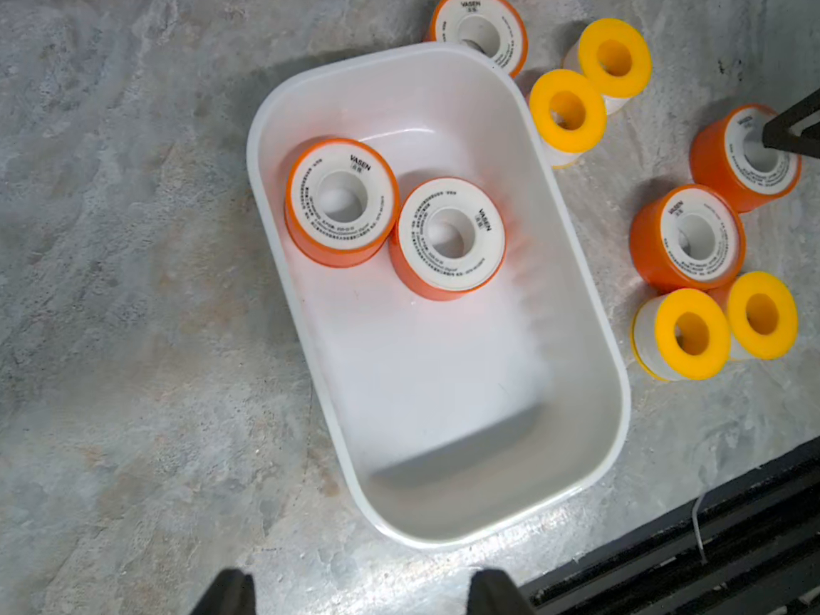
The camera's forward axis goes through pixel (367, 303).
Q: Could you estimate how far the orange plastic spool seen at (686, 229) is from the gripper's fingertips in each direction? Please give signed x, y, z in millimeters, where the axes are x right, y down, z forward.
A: (235, -108, 252)
